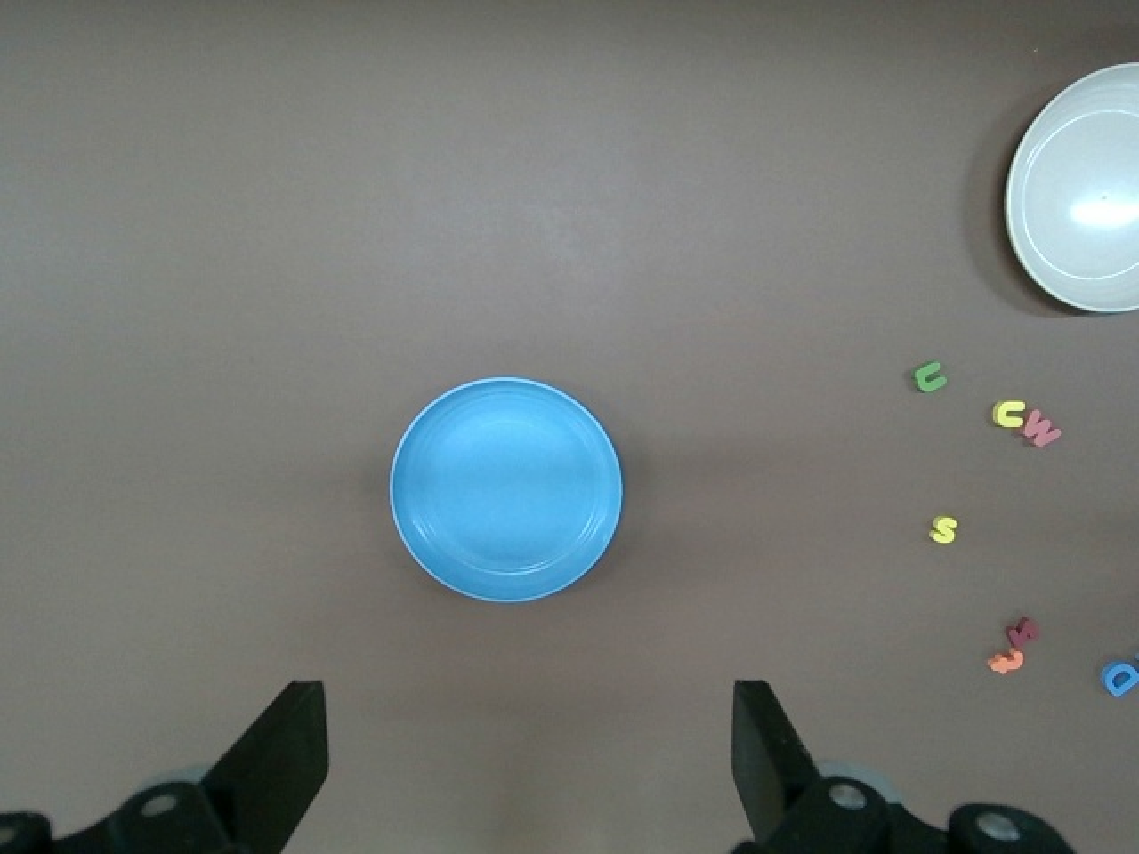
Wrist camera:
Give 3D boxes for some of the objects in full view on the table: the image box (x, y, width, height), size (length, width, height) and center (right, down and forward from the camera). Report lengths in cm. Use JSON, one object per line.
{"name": "blue plate", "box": [390, 377, 233, 224], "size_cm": [19.4, 19.1, 2.1], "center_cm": [-5.4, 5.5, 60.4]}

